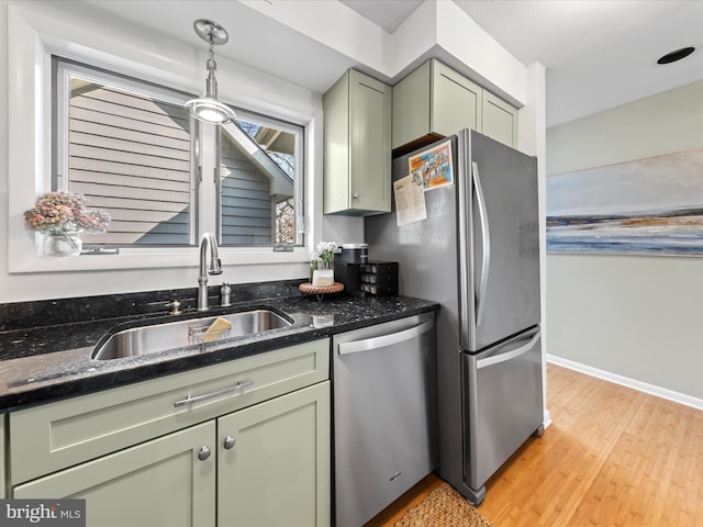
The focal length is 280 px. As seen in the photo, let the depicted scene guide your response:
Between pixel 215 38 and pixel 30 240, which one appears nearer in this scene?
pixel 30 240

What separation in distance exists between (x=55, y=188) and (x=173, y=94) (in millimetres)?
722

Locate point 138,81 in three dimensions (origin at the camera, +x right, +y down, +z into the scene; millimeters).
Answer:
(-1079, -923, 1420)

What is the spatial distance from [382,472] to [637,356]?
2623 millimetres

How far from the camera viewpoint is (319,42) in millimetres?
1414

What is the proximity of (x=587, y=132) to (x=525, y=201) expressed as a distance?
1.82 metres

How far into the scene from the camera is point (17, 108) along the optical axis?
1089 millimetres

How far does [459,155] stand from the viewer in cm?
136

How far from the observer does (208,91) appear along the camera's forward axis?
1236 millimetres

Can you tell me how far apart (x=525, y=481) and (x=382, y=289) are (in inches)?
49.9

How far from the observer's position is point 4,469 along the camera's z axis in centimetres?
62

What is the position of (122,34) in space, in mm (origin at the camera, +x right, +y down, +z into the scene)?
(-1061, -1061, 1296)

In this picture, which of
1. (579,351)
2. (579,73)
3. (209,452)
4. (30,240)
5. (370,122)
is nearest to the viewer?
(209,452)

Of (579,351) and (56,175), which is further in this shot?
(579,351)

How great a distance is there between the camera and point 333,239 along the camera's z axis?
1941 millimetres

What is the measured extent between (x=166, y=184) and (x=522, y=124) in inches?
93.3

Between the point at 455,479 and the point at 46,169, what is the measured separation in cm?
239

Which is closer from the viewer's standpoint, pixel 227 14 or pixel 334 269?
pixel 227 14

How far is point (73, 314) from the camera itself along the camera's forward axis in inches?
46.5

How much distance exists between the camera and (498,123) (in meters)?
1.90

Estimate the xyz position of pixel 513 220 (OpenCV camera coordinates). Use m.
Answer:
(0.92, -0.25, 1.58)

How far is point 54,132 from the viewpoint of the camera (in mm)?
1238

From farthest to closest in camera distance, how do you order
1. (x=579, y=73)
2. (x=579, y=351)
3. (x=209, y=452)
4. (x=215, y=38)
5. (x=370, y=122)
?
1. (x=579, y=351)
2. (x=579, y=73)
3. (x=370, y=122)
4. (x=215, y=38)
5. (x=209, y=452)
